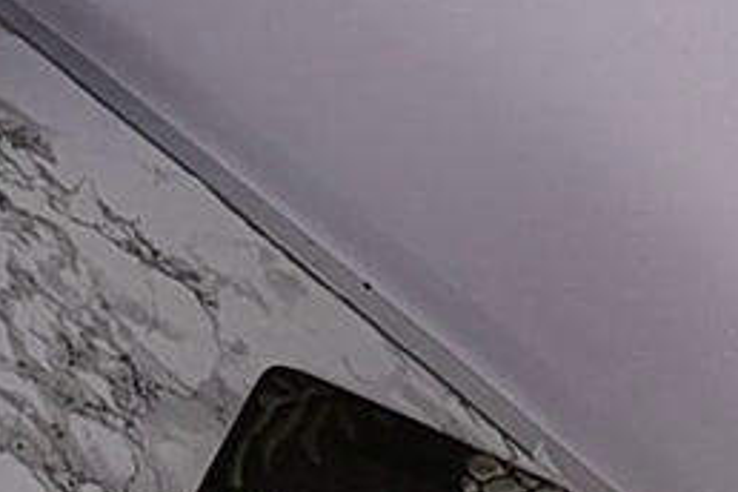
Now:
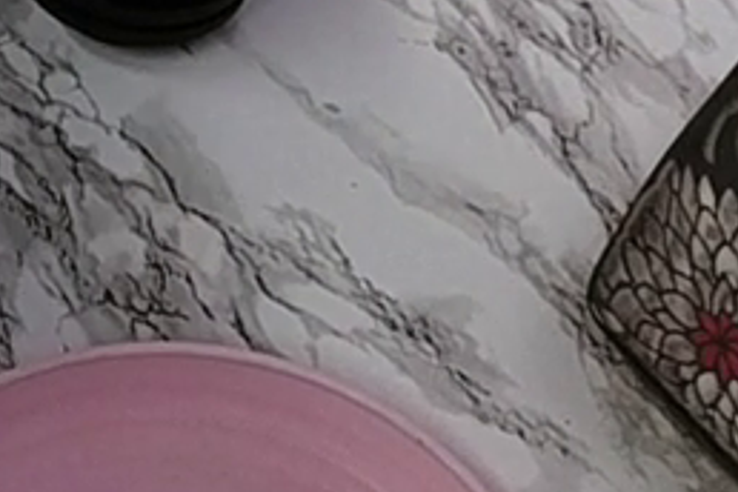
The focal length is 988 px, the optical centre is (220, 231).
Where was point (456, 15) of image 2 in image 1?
[12, 412]
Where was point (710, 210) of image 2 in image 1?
out of view
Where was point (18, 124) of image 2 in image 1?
out of view
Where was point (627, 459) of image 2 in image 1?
out of view
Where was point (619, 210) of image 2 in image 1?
out of view
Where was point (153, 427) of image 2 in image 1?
out of view
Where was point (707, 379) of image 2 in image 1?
out of view
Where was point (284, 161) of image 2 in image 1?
out of view
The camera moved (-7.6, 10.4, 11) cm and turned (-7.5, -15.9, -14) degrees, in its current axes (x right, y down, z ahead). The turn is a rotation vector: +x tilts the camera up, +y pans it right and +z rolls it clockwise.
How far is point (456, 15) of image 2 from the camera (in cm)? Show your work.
Same point in image 1: (12, 412)
Lens distortion: too large to triangulate
Depth ≈ 39.2 cm
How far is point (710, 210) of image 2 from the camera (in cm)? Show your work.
Same point in image 1: out of view, so can't triangulate
Depth ≈ 34.2 cm
